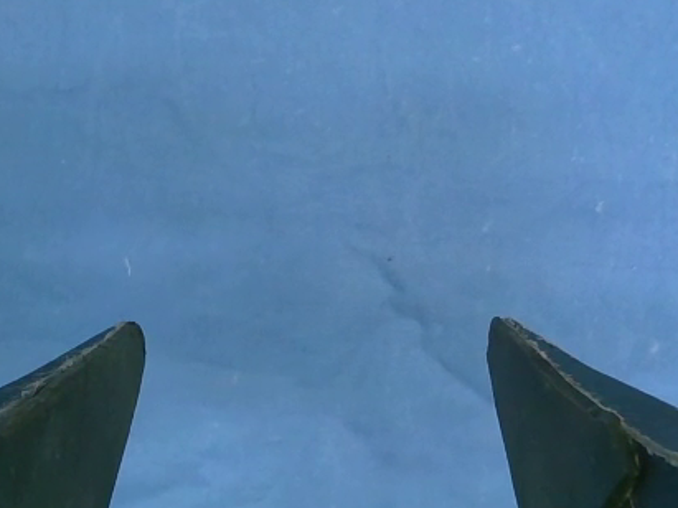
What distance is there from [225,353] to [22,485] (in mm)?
185

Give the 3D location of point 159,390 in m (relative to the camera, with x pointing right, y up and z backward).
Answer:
(-0.076, -0.058, -0.277)

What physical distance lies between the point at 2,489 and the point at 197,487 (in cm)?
21.7

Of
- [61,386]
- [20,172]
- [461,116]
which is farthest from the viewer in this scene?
[461,116]

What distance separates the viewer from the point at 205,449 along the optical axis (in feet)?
0.943

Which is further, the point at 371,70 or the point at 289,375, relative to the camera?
the point at 289,375

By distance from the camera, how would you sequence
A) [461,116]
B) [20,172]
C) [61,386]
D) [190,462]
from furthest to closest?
[190,462], [461,116], [20,172], [61,386]

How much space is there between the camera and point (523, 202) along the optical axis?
28.0 cm

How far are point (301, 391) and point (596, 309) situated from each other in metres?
0.143

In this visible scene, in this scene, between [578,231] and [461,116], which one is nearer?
[461,116]

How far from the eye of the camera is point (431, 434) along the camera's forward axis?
1.004 ft

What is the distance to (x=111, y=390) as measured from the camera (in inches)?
5.01

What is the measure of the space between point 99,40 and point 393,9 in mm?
114

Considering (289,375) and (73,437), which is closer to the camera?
(73,437)

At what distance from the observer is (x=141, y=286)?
26.2 cm

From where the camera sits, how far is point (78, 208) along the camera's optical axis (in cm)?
24.5

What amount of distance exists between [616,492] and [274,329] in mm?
204

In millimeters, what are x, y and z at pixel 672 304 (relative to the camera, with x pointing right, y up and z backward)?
(162, -24, -308)

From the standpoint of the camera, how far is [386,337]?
0.937 feet

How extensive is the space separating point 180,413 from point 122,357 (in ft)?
0.515

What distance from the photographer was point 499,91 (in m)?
0.269

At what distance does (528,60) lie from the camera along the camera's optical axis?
26.9cm

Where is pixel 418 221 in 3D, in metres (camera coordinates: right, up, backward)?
(0.034, 0.014, -0.273)
